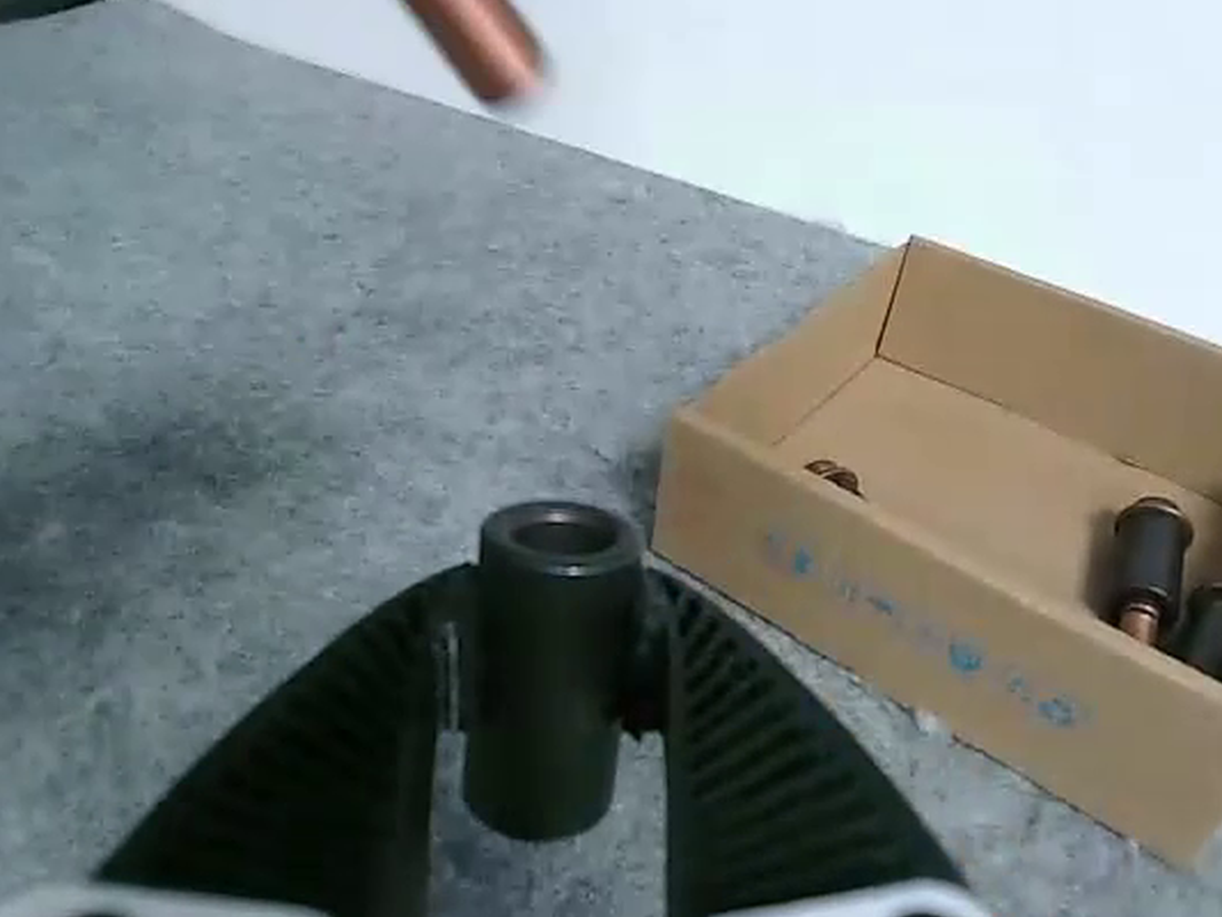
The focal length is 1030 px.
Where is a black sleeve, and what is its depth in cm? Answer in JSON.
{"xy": [553, 640], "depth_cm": 11.7}
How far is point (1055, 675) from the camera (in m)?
0.230
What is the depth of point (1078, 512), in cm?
32.9
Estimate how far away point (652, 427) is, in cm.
35.0
